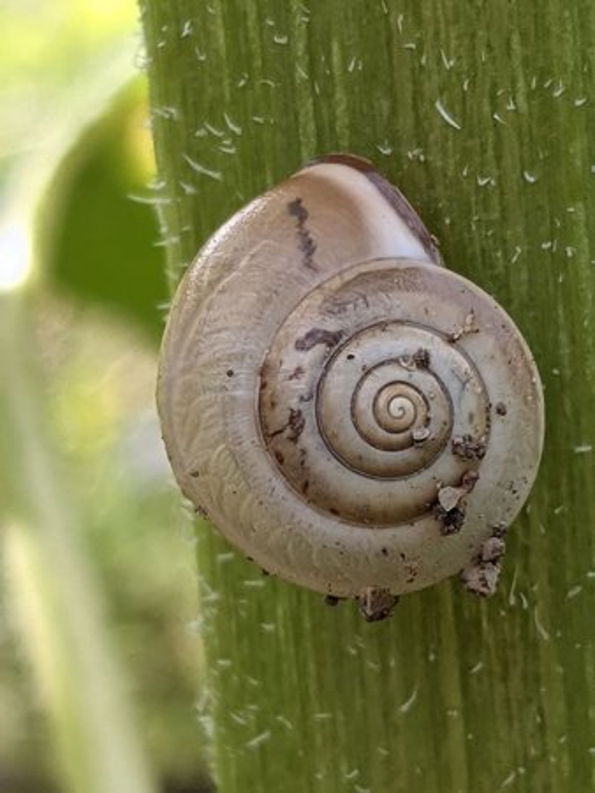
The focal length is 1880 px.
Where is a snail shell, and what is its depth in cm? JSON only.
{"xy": [345, 392], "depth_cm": 6.2}
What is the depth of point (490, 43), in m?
0.062
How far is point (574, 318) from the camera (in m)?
0.063
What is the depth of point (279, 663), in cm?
6.8
